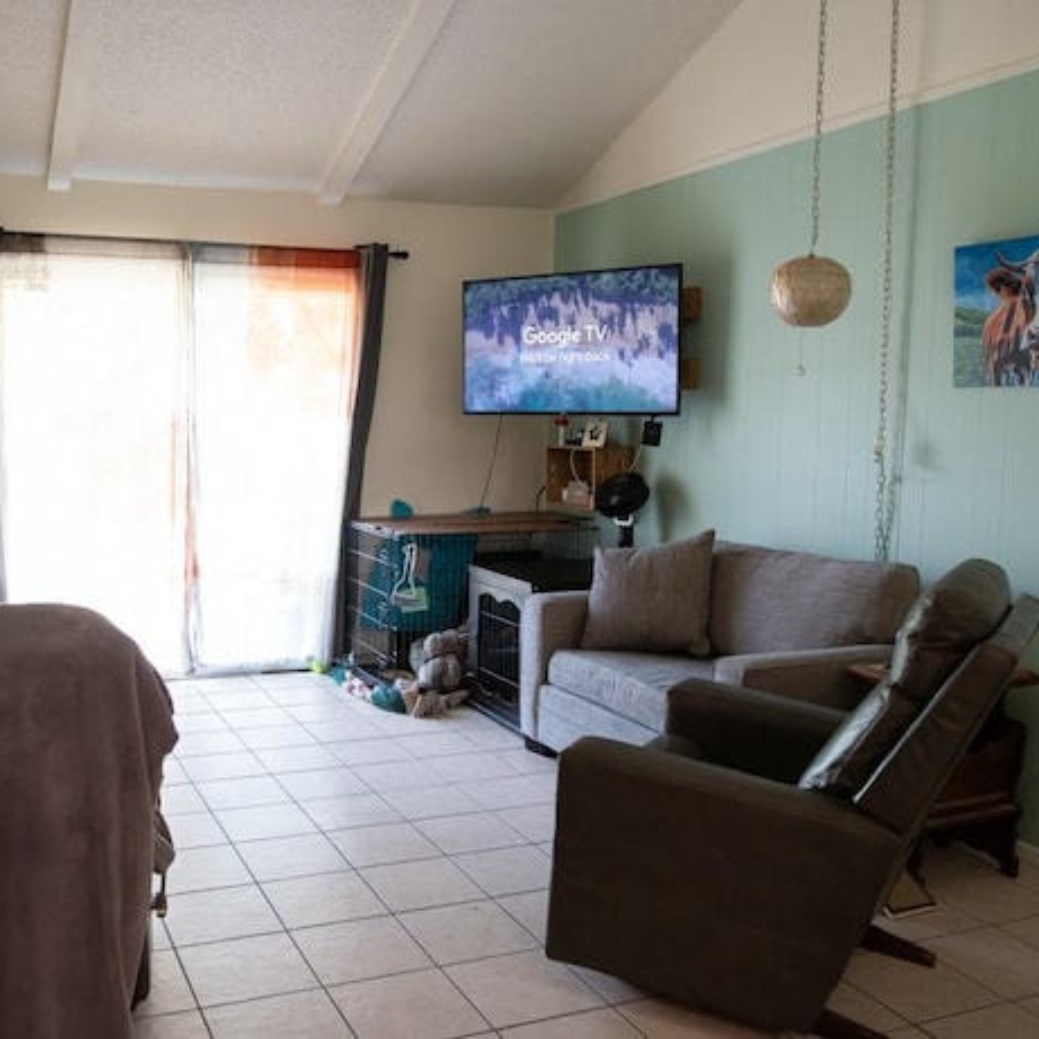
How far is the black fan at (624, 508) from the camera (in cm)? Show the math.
Opposite edges: (622, 471), (622, 547)
Physical size ≈ 34.1 cm
Size in the image = 547 - 471 = 76 px
Focal length ≈ 1160 px
Depth = focal length · physical size / size in the image = 1160 · 34.1 / 76 = 520.5 cm
